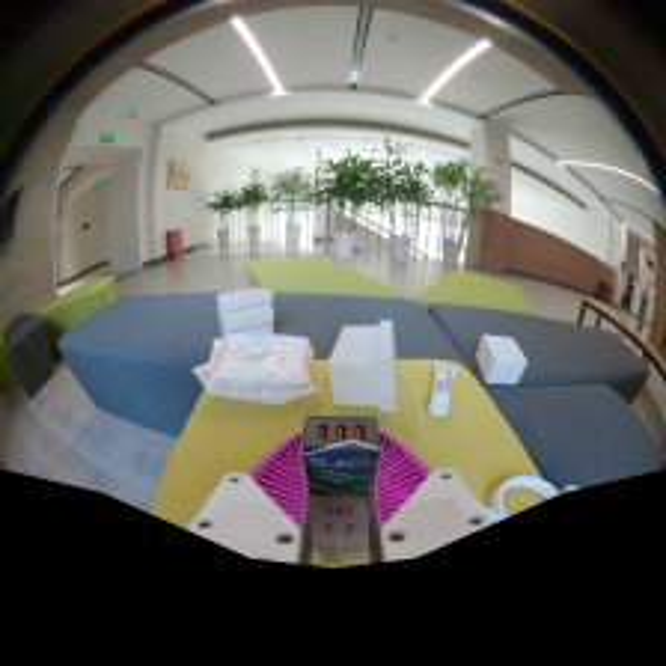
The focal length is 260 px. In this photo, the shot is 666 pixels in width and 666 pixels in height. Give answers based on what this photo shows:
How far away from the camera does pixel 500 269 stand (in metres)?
4.046

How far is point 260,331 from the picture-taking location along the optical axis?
0.522 meters

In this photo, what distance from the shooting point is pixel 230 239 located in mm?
5732

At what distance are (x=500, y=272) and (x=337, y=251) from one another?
10.245 feet

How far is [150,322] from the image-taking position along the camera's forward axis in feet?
2.100

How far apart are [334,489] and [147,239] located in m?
5.161

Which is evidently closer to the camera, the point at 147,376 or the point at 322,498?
the point at 322,498

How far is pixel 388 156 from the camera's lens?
131.82 inches

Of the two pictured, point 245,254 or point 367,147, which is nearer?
point 245,254

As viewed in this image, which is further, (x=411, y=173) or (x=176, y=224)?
(x=176, y=224)

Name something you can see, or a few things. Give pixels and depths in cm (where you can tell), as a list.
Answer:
- crumpled white pack (257, 367): 32.1 cm
- charger (340, 468)
- white cup (524, 495)
- white box (364, 367): 28.7 cm
- small white stick (441, 388): 31.3 cm
- white socket strip (337, 536): 12.9 cm

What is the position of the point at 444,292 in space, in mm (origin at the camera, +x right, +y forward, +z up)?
(475, 1036, 169)

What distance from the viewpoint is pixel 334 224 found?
451.6 cm

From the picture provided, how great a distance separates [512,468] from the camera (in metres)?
0.210

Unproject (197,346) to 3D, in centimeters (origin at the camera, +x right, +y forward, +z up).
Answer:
(-30.7, 53.1, -3.2)

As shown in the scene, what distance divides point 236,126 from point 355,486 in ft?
23.096

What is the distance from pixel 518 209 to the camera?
4612mm

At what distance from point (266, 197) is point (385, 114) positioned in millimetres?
3376
